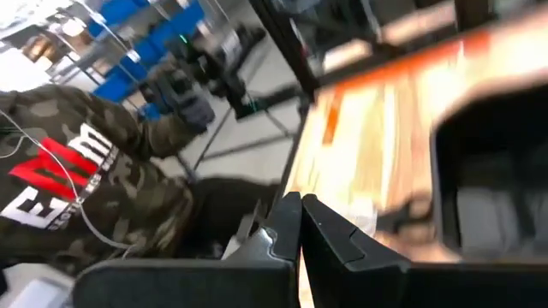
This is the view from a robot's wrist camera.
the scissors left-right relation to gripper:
right
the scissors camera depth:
348 millimetres
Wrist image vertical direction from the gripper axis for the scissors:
down
